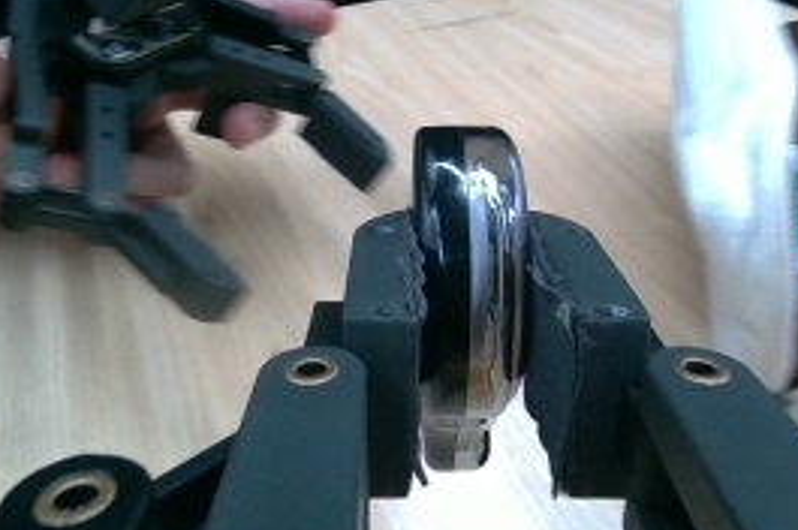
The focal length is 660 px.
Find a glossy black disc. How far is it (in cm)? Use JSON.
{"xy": [468, 230], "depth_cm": 9.2}
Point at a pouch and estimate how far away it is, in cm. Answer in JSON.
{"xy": [742, 170], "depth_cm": 17.7}
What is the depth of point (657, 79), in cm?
41.8
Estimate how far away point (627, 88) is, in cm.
40.9
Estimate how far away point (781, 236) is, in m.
0.169
